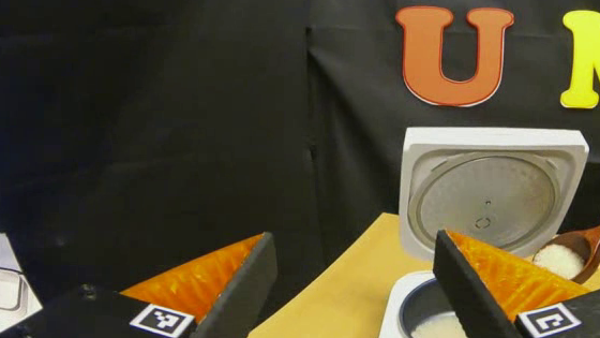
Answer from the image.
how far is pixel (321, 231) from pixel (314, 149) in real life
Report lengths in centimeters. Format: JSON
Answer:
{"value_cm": 31.8}
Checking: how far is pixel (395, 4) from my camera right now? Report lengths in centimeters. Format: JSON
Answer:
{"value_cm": 78.5}
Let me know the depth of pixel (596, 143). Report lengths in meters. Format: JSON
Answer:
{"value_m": 0.645}
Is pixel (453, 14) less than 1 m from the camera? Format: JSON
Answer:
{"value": true}
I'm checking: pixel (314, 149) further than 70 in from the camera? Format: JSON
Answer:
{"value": false}
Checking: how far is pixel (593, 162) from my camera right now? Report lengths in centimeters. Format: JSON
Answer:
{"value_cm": 66.1}
